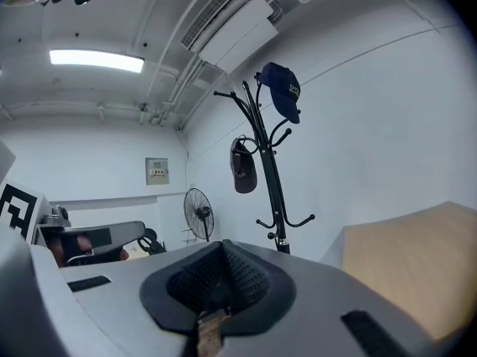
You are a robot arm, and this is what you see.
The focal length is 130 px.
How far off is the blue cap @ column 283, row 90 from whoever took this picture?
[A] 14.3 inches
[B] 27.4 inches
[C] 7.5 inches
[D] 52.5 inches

[A] 14.3 inches

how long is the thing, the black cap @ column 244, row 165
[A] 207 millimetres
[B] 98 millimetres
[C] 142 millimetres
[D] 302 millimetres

[D] 302 millimetres

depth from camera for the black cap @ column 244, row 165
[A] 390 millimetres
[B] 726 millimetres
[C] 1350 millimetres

[B] 726 millimetres

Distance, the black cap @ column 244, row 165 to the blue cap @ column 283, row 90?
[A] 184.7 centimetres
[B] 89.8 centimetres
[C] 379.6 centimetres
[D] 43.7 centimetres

[D] 43.7 centimetres

